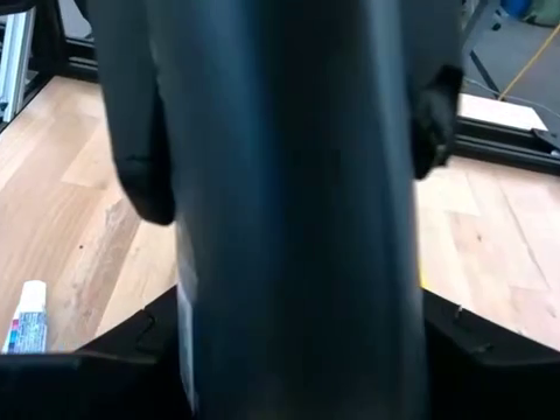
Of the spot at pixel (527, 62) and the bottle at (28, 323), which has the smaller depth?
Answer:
the bottle at (28, 323)
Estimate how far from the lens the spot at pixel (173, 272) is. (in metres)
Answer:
around 0.326 metres
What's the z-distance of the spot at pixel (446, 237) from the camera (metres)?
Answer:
around 0.427 metres
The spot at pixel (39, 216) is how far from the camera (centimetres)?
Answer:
around 33.2 centimetres
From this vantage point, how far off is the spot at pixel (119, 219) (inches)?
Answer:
around 13.8 inches
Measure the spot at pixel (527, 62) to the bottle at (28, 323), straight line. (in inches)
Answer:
around 152.9 inches
